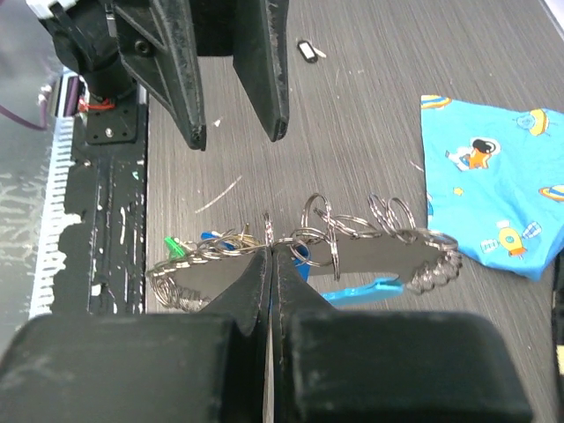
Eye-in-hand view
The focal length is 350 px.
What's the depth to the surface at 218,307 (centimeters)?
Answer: ~8.4 centimeters
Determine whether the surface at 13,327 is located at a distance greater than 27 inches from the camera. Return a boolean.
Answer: false
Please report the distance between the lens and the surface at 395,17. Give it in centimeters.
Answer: ~60.7 centimeters
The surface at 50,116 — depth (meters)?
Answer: ~0.501 meters
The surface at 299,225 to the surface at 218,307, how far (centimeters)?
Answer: ~36.7 centimeters
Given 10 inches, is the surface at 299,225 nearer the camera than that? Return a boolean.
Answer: false
